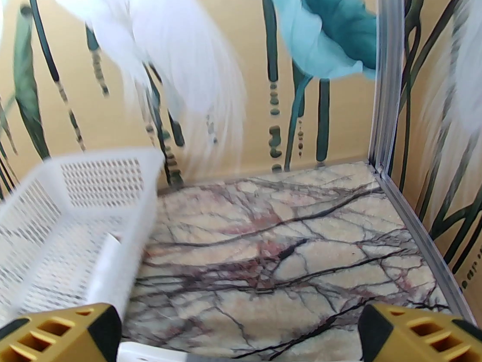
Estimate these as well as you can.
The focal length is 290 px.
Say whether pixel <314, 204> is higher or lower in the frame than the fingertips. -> higher
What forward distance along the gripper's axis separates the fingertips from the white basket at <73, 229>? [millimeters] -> 263 millimeters
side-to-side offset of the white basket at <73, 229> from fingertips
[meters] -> left: 0.293 meters
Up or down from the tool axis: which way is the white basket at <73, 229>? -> down
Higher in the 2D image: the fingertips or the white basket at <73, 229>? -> the white basket at <73, 229>
